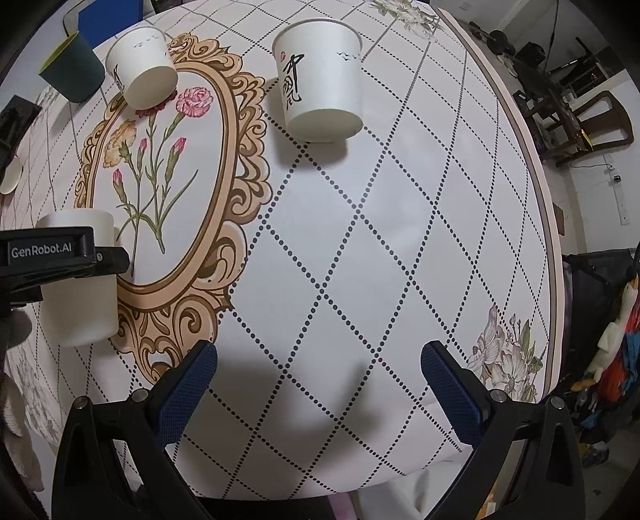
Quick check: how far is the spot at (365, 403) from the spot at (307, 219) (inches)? 5 in
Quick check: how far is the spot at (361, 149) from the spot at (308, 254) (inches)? 4 in
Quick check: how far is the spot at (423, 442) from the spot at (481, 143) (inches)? 11 in
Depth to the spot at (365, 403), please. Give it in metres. 0.16 m
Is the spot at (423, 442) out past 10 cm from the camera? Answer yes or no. yes
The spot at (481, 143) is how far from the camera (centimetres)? 18 cm
